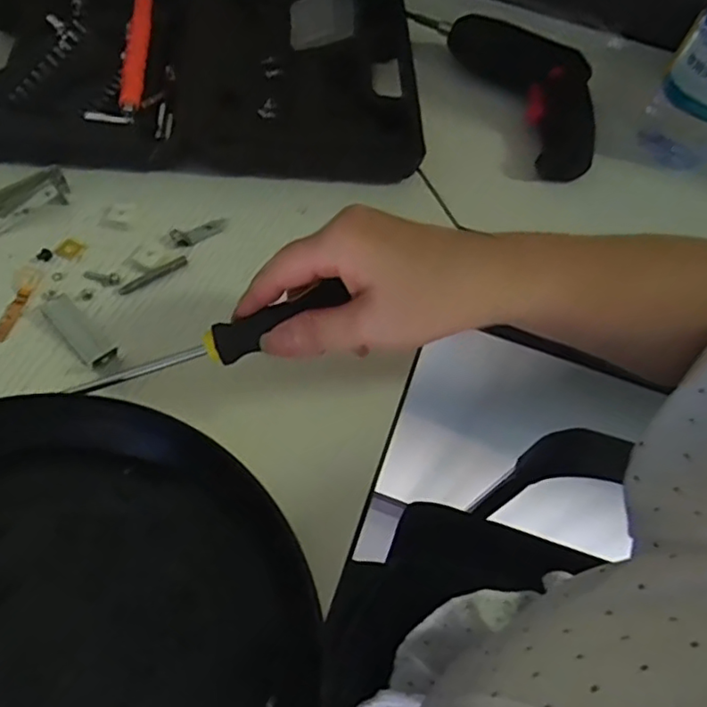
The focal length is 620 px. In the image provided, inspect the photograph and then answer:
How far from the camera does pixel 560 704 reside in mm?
230

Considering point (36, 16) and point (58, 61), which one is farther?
point (36, 16)

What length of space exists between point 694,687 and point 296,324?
0.20 metres

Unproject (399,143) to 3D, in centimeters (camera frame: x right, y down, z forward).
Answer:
(3.3, -15.0, 45.1)

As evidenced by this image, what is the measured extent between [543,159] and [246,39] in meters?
0.26

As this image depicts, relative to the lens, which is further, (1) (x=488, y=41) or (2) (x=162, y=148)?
(1) (x=488, y=41)

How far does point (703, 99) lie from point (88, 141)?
17.27 inches

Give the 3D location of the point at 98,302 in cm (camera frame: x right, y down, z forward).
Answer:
(-16.0, -3.2, 38.1)

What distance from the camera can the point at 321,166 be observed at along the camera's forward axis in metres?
0.47

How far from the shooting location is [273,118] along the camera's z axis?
0.46m

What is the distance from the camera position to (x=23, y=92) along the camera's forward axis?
1.420ft

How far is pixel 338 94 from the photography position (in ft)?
1.59

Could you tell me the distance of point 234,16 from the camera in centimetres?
52.5

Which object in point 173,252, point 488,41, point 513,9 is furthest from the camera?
point 513,9

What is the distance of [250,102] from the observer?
19.25 inches

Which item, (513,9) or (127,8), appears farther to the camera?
(513,9)

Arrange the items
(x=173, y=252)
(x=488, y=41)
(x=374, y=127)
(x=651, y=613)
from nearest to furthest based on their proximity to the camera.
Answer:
(x=651, y=613), (x=173, y=252), (x=374, y=127), (x=488, y=41)

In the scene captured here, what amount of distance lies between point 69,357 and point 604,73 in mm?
518

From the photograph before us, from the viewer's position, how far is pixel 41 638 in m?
0.28

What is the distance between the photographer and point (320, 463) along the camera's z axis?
34.8cm

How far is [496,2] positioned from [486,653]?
543 millimetres

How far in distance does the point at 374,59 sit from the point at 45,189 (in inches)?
11.01

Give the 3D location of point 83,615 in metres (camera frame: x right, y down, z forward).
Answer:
(-0.128, 0.124, 0.283)
